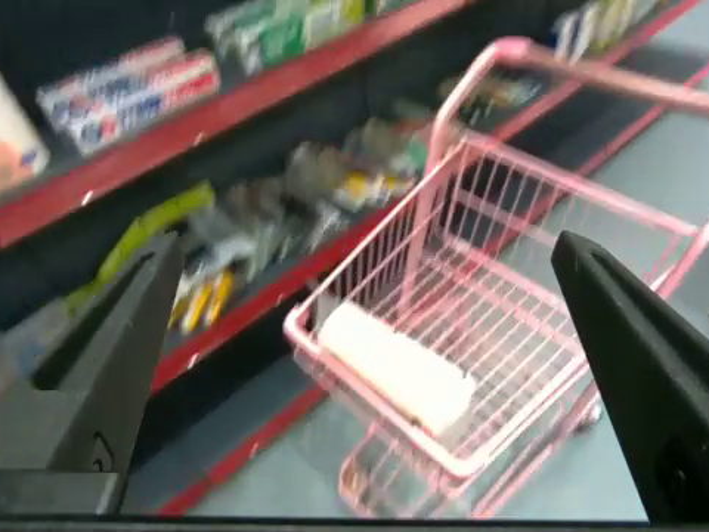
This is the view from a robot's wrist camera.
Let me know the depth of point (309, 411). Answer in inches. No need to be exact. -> 52
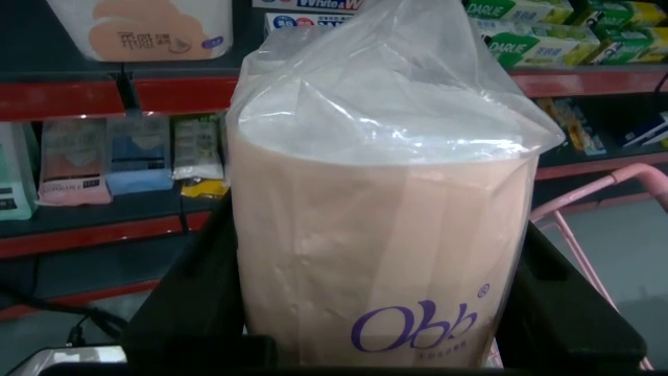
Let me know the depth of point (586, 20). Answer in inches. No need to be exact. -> 23
